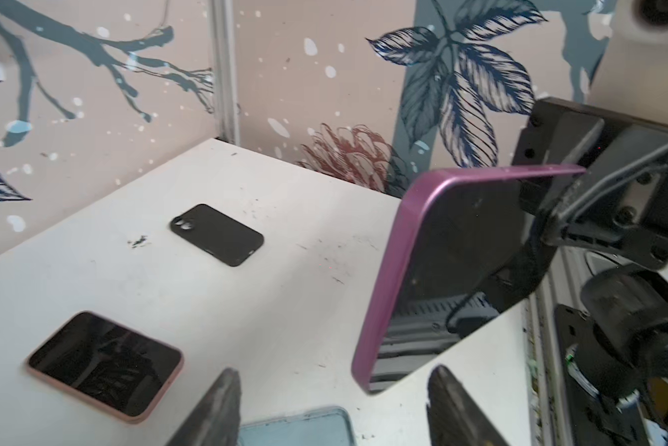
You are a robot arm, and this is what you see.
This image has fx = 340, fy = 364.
which direction should the robot hand go, and how much, to face the purple-rimmed phone straight on
1) left by 37 mm and down by 38 mm
2) right by 37 mm and down by 38 mm
3) right by 37 mm and up by 38 mm
4) left by 37 mm and up by 38 mm
3
How far am I from the pink phone case at pixel <437, 181>, measured at the fingertips?
1) 129 mm
2) 60 mm
3) 28 mm
2
What's the approach distance from the fingertips to the purple-rimmed phone?
1) 31 mm
2) 19 mm
3) 51 mm
2
